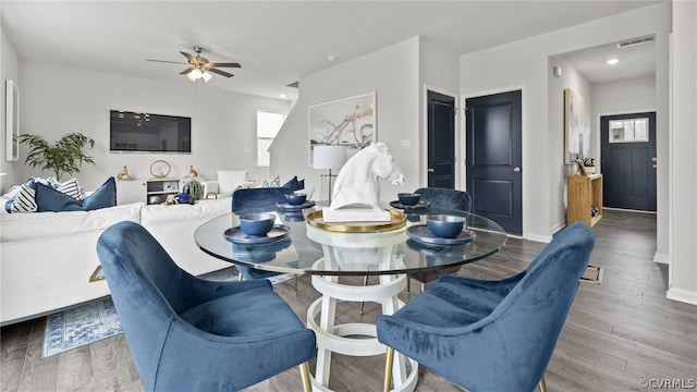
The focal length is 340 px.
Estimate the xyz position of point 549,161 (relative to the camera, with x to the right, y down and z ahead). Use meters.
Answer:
(2.50, -0.43, 4.16)

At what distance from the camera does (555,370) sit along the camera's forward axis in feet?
5.23

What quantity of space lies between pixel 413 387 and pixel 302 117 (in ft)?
16.9

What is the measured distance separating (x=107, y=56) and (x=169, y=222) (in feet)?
12.6

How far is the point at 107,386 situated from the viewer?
1.51 meters

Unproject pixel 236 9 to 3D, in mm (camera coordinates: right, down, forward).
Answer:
(-1139, -1906, 3418)

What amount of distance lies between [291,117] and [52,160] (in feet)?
12.0

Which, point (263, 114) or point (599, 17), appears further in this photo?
point (263, 114)

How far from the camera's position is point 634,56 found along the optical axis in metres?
4.96

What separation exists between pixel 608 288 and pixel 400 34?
3.33 metres

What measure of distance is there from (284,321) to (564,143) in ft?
16.1

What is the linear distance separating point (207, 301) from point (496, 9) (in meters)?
3.73

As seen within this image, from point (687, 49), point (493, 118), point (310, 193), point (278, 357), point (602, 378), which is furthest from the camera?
point (493, 118)

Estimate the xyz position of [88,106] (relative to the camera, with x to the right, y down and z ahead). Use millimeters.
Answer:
(-4328, -1497, 5582)

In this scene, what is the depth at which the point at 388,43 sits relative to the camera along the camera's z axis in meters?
4.30

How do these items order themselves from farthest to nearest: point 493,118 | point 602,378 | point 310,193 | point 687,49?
point 493,118, point 310,193, point 687,49, point 602,378

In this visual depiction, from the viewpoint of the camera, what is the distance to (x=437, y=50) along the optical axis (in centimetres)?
441

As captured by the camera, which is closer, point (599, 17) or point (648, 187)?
point (599, 17)

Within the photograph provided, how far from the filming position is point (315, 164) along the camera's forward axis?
416cm

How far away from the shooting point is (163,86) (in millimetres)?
6324

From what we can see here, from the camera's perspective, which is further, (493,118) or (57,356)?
(493,118)

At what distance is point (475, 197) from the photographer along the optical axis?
4.81 meters

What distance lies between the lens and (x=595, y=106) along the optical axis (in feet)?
22.2
